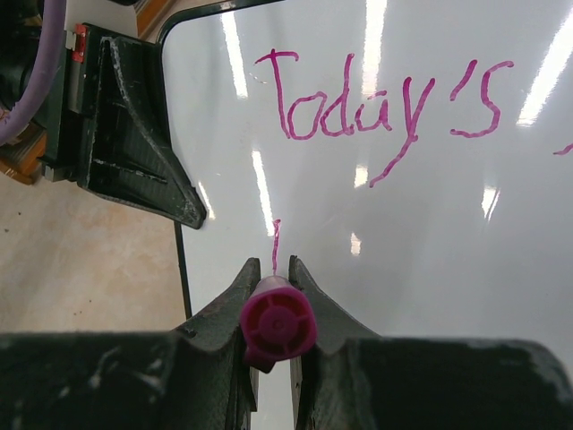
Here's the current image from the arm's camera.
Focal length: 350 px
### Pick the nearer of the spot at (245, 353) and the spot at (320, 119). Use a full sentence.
Of the spot at (245, 353) and the spot at (320, 119), nearest the camera position is the spot at (245, 353).

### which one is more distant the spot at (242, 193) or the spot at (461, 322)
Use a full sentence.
Depth comparison of the spot at (242, 193) and the spot at (461, 322): the farther is the spot at (242, 193).

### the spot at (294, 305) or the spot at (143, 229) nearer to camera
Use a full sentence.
The spot at (294, 305) and the spot at (143, 229) differ in depth, and the closer of them is the spot at (294, 305).

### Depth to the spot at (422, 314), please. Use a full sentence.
Relative to the camera, the spot at (422, 314) sits at a depth of 18.3 cm.

